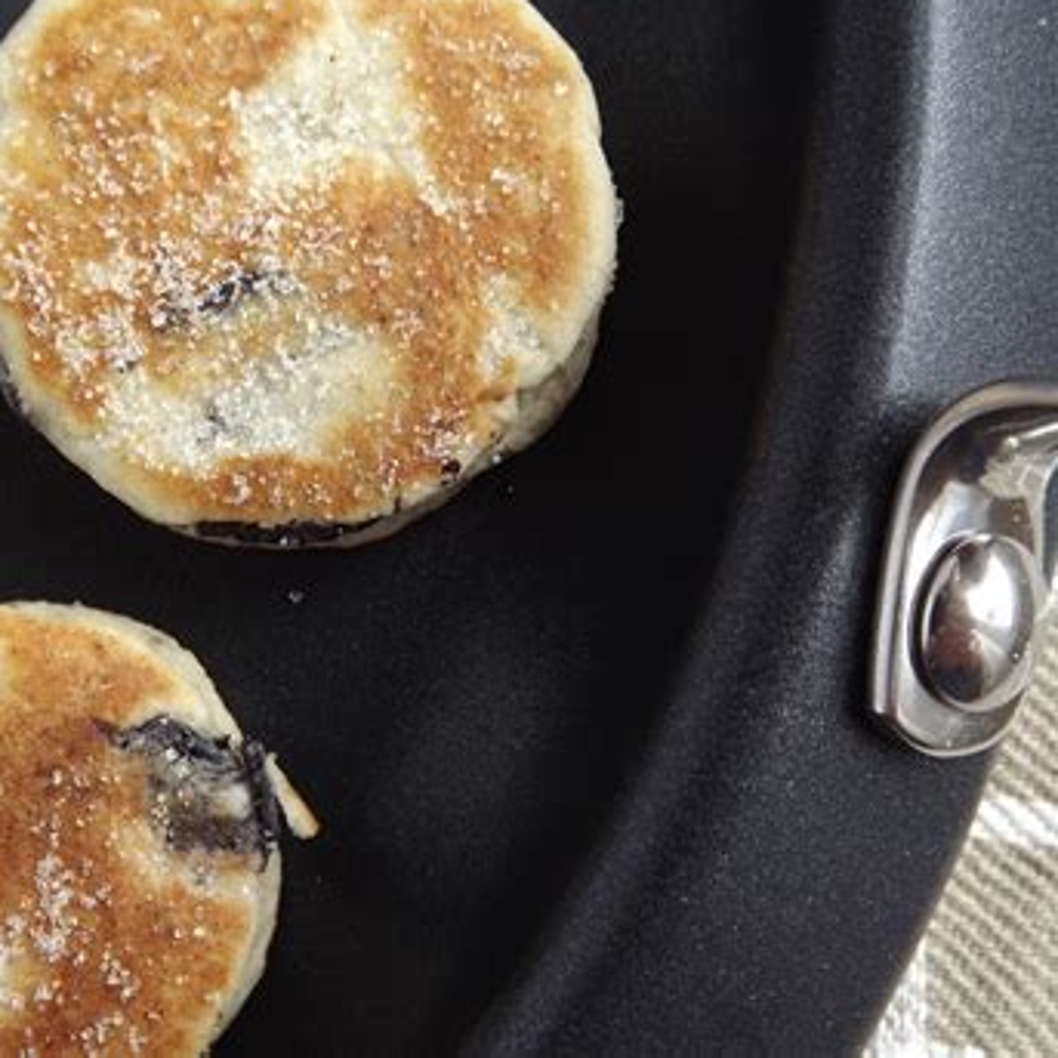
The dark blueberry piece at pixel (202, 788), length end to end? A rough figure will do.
Roughly 1 inch

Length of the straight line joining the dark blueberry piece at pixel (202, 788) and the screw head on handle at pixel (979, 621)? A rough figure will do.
Roughly 3 inches

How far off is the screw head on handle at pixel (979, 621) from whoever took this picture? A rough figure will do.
Roughly 11 inches

